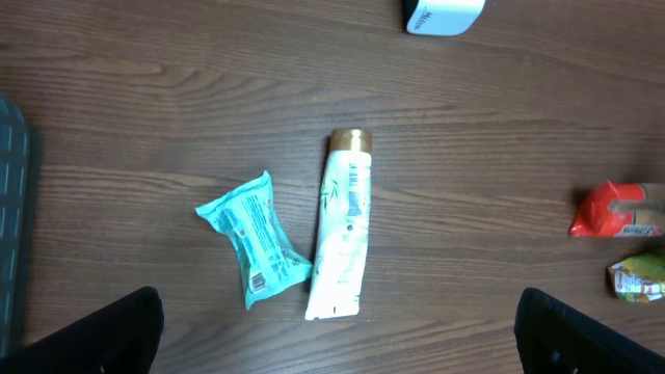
Prompt: How far the fingers are from the white tube at column 338, row 271 (cm)?
Response: 27.5 cm.

Prompt: Does the green packet at column 241, row 214 appear on the left or right relative to the tool tip?
Response: Left.

Prompt: Give the along-axis distance from the fingertip plane to the green packet at column 241, row 214. [cm]
Response: 23.2 cm.

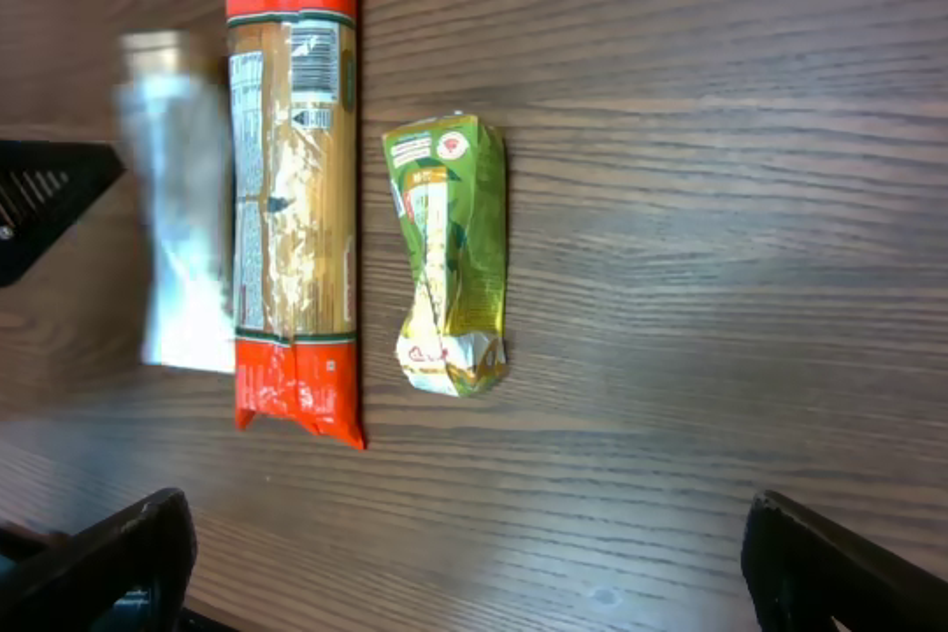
Prompt: How far the fingers are from the green packet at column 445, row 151 (cm)?
Response: 21.2 cm.

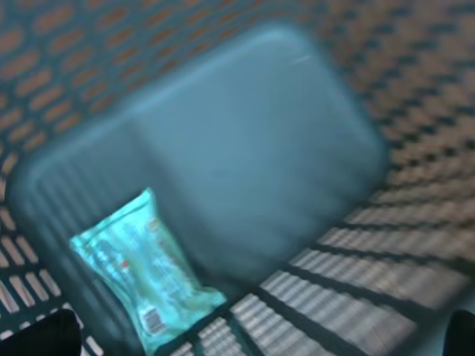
Prompt: How far the fingers are from the green packet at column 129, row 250 (cm)?
Response: 27.2 cm.

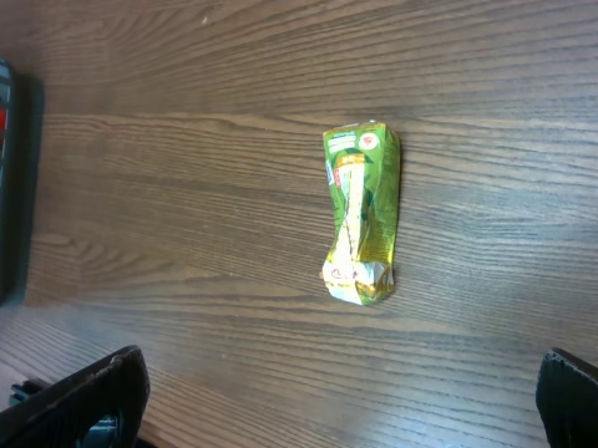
Prompt: How far the fingers are from the green packet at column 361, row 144 (cm)?
Response: 23.1 cm.

